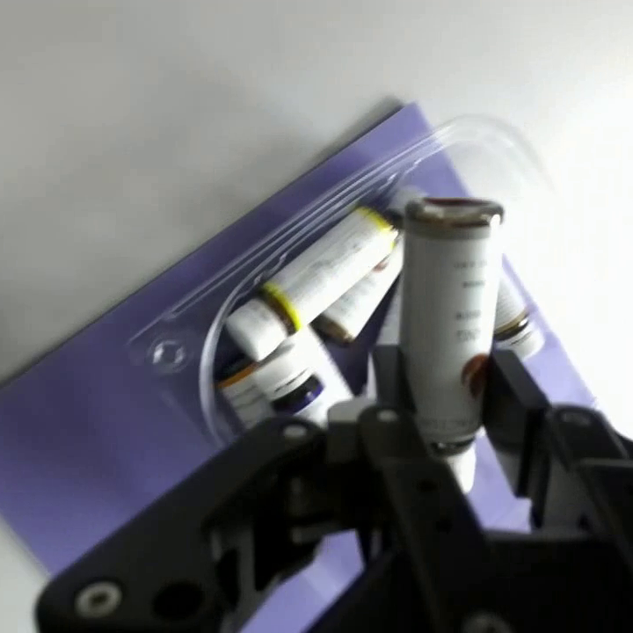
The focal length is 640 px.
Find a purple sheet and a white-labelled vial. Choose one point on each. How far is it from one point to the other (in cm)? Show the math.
Purple sheet: pixel (78, 442), depth: about 27.0 cm
White-labelled vial: pixel (352, 247), depth: about 26.1 cm
Difference across the image: about 14.0 cm
Depth difference = 27.0 - 26.1 = 0.9 cm
Total distance = sqrt(difference across the image^2 + depth difference^2) = sqrt(14.0^2 + 0.9^2) = 14.0 cm
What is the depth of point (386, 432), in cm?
12.2
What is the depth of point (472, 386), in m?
0.162
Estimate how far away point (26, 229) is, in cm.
26.6
